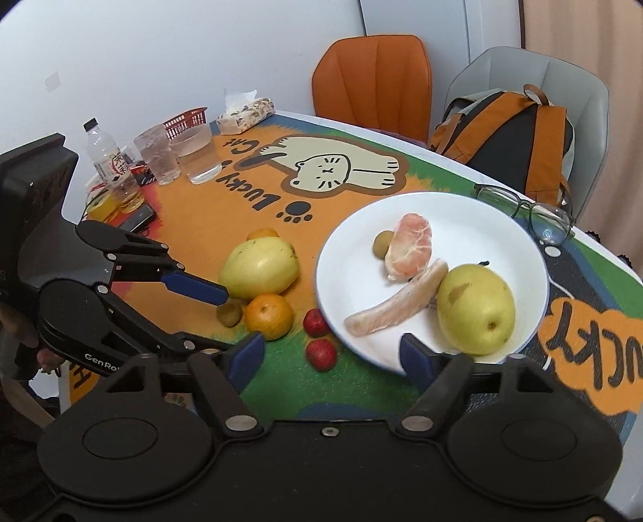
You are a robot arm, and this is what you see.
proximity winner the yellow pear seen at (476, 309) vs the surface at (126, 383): The surface at (126, 383)
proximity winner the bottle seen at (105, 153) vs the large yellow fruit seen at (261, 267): The large yellow fruit
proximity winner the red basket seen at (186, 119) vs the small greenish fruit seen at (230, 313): The small greenish fruit
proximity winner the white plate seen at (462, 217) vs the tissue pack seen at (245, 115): The white plate
